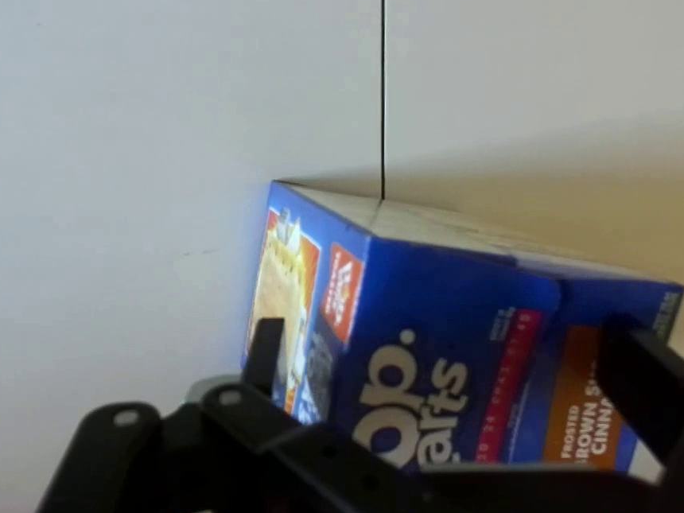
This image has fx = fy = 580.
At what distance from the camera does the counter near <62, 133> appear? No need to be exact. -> 23 cm
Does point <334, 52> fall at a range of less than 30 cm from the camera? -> yep
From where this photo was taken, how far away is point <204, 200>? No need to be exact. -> 25 cm
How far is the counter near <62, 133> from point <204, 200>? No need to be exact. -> 6 cm
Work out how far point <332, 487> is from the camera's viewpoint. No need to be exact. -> 8 cm
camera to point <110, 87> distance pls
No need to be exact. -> 23 cm
